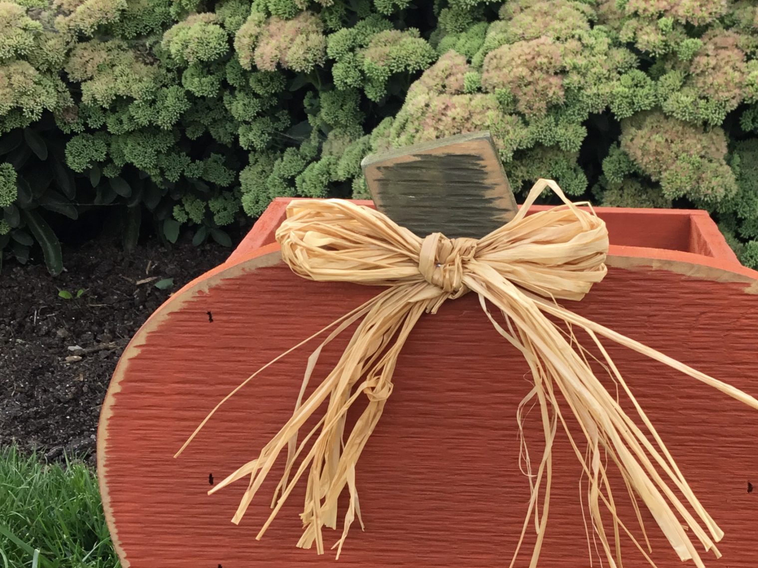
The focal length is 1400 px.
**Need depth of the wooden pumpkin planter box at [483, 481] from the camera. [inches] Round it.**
28 inches

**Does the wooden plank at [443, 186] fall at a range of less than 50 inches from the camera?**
Yes

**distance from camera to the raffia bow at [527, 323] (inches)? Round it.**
25 inches

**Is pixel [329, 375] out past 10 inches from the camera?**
Yes

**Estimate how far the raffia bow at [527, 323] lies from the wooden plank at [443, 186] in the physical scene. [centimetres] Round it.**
8 centimetres

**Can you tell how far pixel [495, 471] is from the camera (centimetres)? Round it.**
70 centimetres

